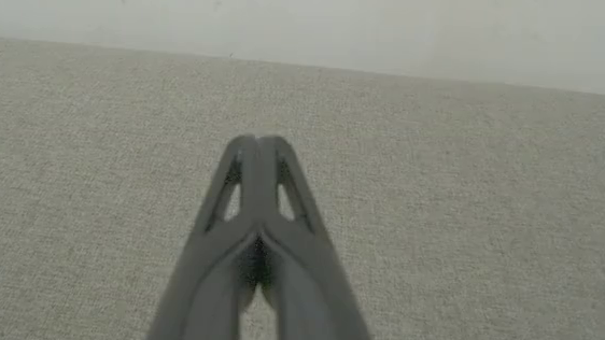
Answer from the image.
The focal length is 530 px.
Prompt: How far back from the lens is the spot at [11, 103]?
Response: Somewhere near 0.366m.

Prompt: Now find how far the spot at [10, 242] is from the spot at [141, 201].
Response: That's roughly 0.069m.

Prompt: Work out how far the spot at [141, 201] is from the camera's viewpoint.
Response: Around 0.293m.

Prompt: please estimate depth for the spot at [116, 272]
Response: Looks like 0.253m.

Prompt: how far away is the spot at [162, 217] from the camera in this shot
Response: That's 0.285m.

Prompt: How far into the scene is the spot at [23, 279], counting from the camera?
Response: That's 0.247m.

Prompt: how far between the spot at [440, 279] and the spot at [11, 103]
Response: It comes to 0.310m.

